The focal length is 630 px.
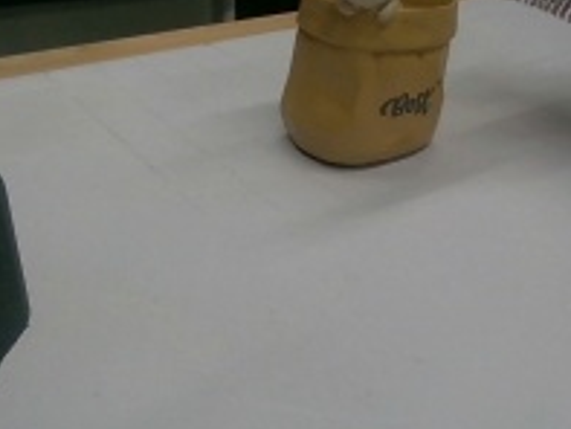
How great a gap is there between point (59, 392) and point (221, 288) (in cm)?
6.9

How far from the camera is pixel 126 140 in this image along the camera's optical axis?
33.6 cm

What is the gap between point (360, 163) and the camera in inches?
12.43

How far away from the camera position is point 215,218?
0.902ft

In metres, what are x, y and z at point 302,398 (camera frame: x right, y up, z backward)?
(0.005, -0.057, -0.192)

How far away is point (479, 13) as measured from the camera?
1.942 ft

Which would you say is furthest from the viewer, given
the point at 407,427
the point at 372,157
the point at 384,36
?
the point at 372,157

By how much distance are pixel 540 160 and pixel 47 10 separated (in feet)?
5.198

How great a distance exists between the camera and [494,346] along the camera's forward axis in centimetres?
21.4

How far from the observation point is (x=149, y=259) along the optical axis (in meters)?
0.249

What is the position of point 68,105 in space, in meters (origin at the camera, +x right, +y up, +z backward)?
(-0.126, 0.063, -0.371)

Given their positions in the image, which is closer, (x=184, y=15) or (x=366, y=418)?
(x=366, y=418)

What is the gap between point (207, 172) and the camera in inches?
12.19

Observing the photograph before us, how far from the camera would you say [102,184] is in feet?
0.972

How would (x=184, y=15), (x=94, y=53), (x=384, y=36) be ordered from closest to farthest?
1. (x=384, y=36)
2. (x=94, y=53)
3. (x=184, y=15)

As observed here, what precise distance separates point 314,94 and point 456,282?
4.63 inches

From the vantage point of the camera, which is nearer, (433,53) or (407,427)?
(407,427)

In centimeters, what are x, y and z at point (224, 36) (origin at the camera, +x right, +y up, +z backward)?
(-5.2, 15.5, -55.5)

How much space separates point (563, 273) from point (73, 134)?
0.250 m

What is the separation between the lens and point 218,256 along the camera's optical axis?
0.252 m

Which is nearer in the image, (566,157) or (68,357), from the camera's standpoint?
(68,357)

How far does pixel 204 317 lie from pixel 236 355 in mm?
22

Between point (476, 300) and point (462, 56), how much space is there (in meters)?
0.295
